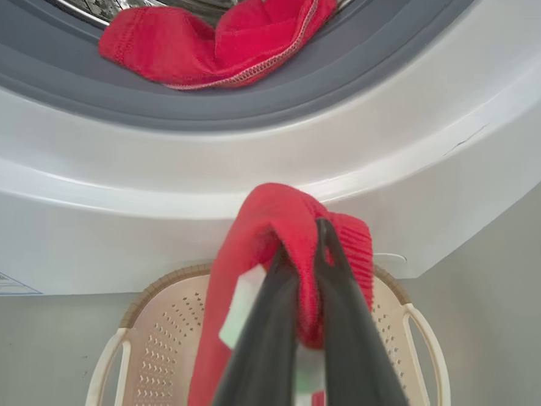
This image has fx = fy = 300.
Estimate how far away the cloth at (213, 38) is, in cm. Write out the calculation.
Real span ≈ 14.3 cm
Opposite edges: (123, 65), (336, 2)
Span in pixels = √((336 − 123)² + (65 − 2)²) = 222 px
Depth = focal length × real span / span in pixels = 300 × 14.3 / 222 = 19.3 cm
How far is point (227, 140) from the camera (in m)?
0.21
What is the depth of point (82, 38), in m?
0.18
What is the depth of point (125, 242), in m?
0.27
